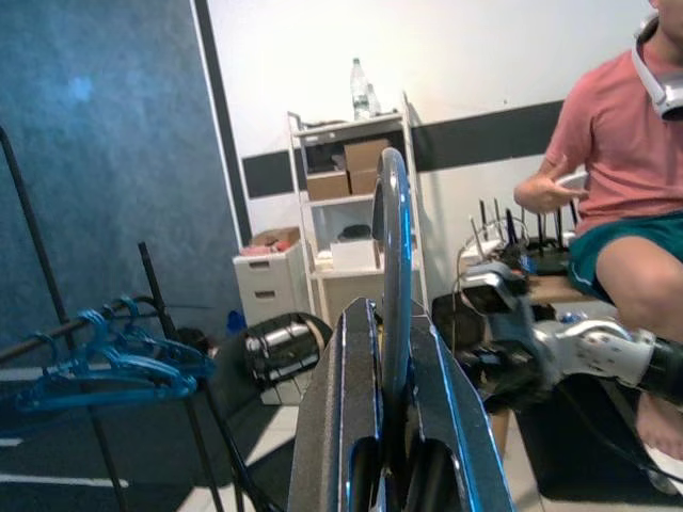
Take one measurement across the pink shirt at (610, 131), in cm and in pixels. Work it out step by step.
True span ≈ 37.2 cm
Opposite edges: (587, 73), (645, 216)
Span in the image = sqrt((645 - 587)^2 + (216 - 73)^2) = 154 px
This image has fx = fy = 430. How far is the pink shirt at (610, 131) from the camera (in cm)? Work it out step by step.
Distance from the camera = focal length * true span / span in the image = 430 * 37.2 / 154 = 103.9 cm
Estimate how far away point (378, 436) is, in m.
0.065
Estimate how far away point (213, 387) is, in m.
1.011
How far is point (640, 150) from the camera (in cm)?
99.1
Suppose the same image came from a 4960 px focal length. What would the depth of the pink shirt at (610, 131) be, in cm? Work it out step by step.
Distance from the camera = focal length * true span / span in the image = 4960 * 37.2 / 154 = 1198.1 cm
